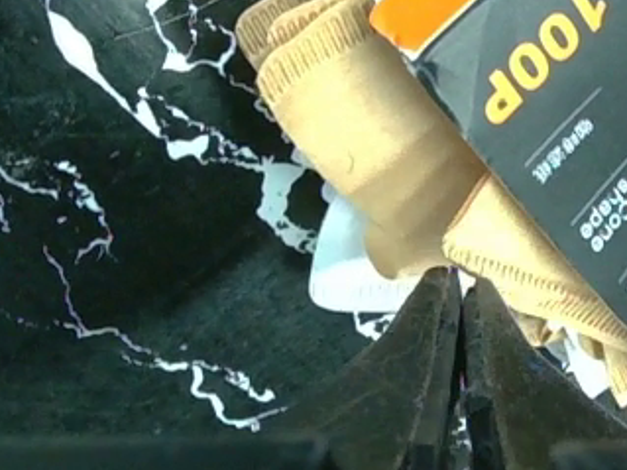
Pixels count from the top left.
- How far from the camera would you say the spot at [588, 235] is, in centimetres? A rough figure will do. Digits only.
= 14
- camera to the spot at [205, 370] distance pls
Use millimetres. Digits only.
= 193
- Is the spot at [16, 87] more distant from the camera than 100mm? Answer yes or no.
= Yes
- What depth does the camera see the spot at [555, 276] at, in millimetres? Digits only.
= 153
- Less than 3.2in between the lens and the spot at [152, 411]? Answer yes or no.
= No
